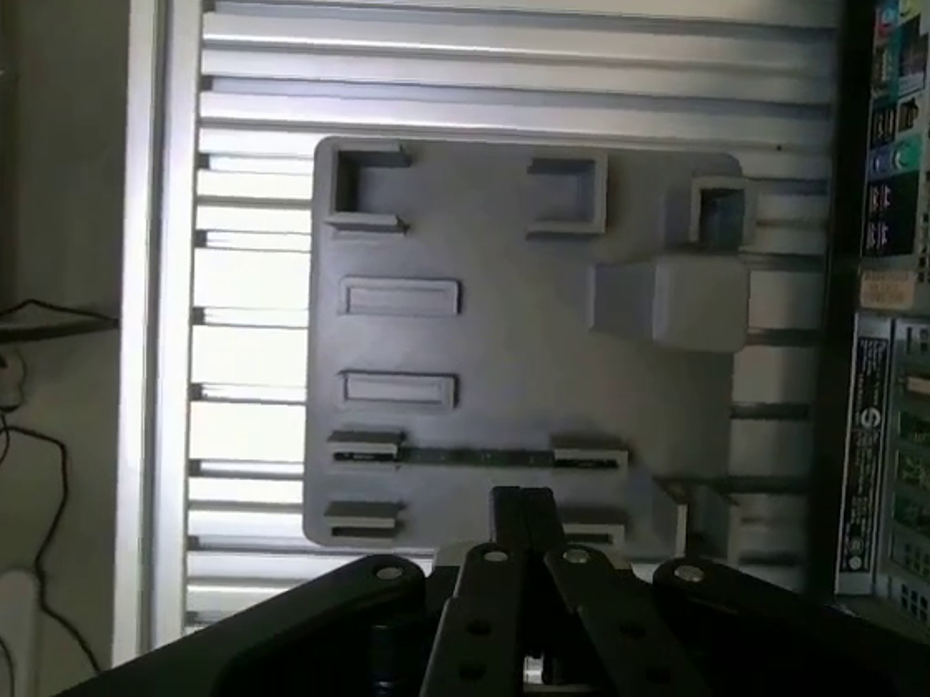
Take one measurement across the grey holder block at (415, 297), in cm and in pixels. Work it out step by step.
Physical span ≈ 5.9 cm
Edge pixels: (339, 297), (459, 297)
Span in the image = 459 - 339 = 120 px
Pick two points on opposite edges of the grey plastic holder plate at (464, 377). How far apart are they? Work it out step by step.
Physical span ≈ 21.5 cm
Edge pixels: (312, 340), (731, 357)
Span in the image = sqrt((731 - 312)^2 + (357 - 340)^2) = 419 px
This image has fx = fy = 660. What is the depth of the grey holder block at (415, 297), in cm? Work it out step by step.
Depth = focal length * physical span / span in the image = 660 * 5.9 / 120 = 32.5 cm
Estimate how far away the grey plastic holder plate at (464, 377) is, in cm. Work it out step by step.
Depth = focal length * physical span / span in the image = 660 * 21.5 / 419 = 33.9 cm
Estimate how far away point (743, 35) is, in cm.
33.7
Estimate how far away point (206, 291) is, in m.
0.338
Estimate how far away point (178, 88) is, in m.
0.336
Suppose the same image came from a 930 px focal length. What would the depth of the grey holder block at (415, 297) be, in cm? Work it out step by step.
Depth = focal length * physical span / span in the image = 930 * 5.9 / 120 = 45.7 cm
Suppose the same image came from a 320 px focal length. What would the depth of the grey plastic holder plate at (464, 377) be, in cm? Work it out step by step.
Depth = focal length * physical span / span in the image = 320 * 21.5 / 419 = 16.4 cm
